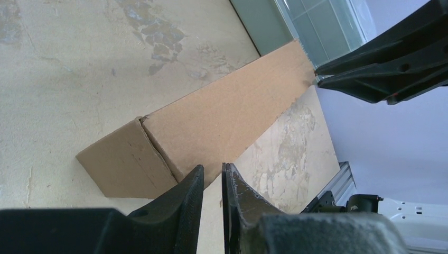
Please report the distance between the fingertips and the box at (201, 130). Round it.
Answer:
1in
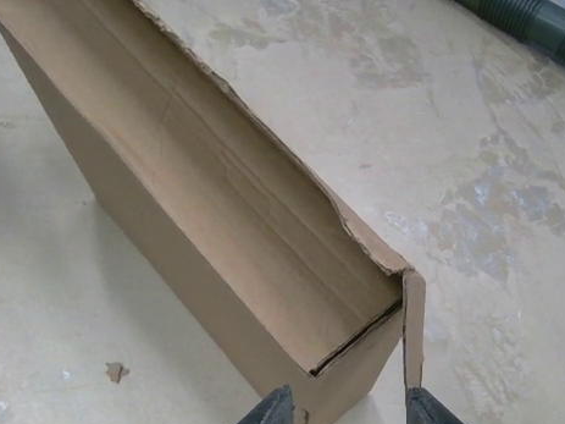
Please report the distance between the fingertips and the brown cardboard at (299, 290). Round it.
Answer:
3in
